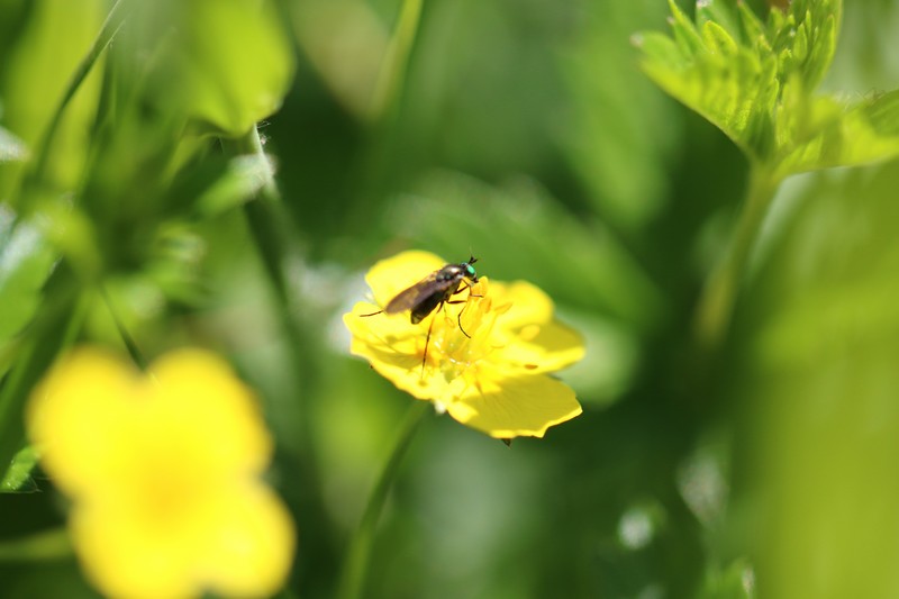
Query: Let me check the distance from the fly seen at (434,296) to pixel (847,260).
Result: ~4.3 centimeters
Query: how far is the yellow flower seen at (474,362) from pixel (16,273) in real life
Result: ~3.8 centimeters
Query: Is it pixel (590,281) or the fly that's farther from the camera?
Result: pixel (590,281)
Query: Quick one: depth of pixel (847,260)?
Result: ~14.8 centimeters
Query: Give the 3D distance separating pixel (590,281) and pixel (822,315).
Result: ~2.2 centimeters
